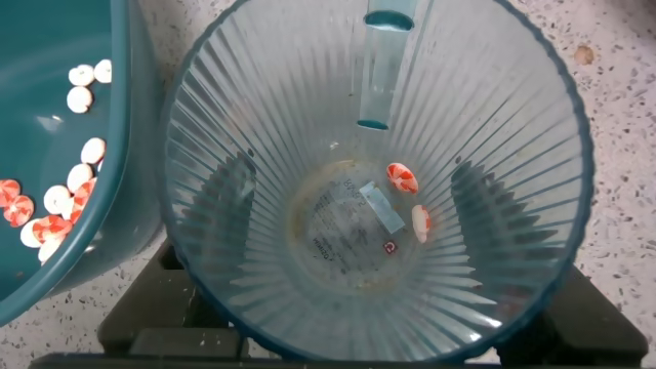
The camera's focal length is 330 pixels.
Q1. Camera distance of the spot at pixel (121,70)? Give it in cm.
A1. 12

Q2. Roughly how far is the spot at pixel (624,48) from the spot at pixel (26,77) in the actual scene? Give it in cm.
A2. 36

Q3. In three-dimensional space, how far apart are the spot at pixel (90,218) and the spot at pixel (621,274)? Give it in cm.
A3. 21

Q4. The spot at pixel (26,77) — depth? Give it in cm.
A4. 22

